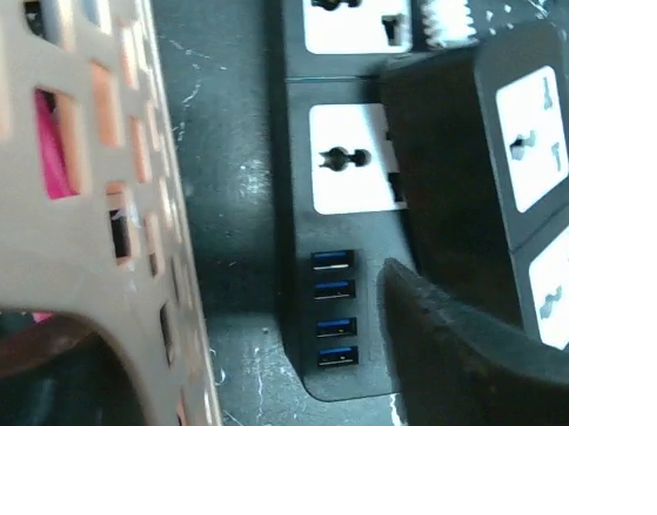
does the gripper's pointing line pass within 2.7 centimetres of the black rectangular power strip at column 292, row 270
yes

